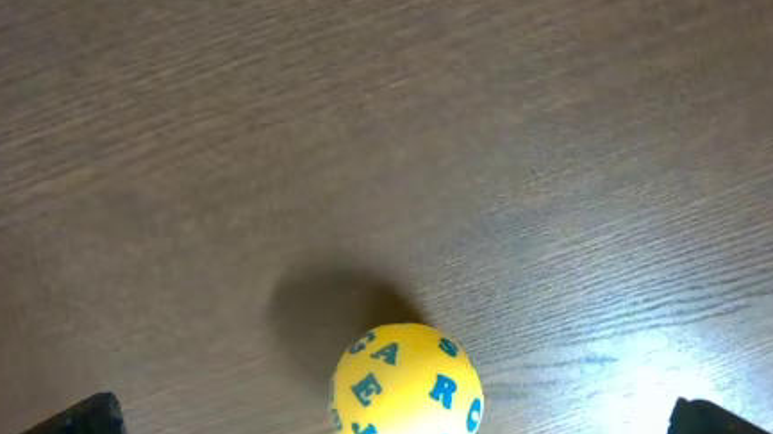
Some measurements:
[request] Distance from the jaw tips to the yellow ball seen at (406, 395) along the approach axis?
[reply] About 0.106 m
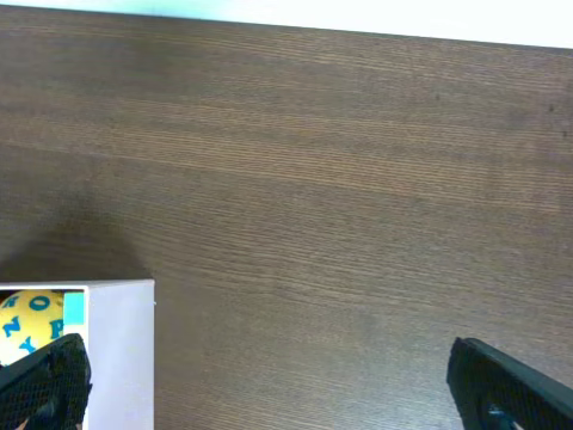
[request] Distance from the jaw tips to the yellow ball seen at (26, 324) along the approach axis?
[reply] About 0.155 m
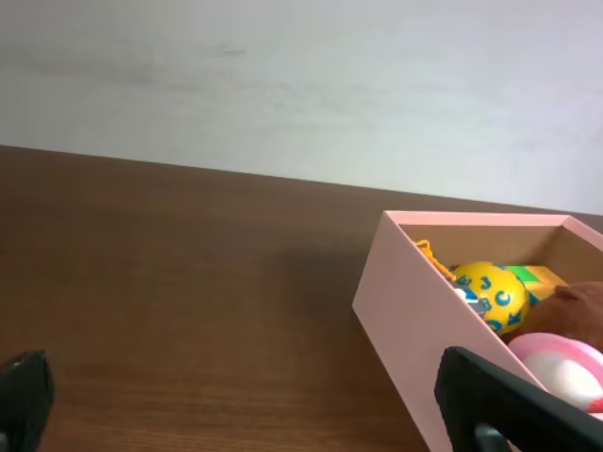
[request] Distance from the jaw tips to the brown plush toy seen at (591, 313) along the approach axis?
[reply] About 0.161 m
